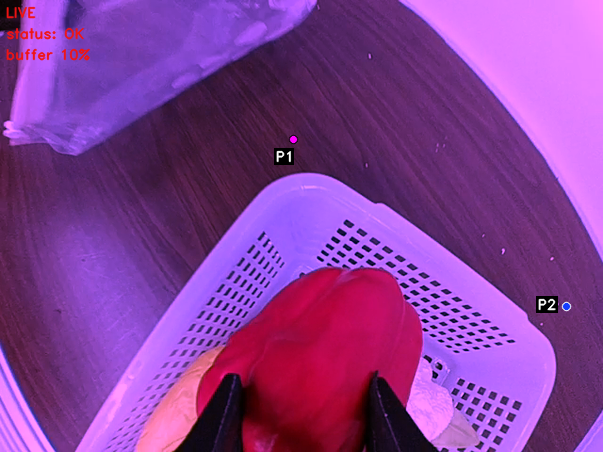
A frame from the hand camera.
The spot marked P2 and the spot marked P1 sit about 39.2 cm from each other.
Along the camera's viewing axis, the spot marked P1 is 31.6 cm out.
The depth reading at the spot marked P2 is 30.2 cm.
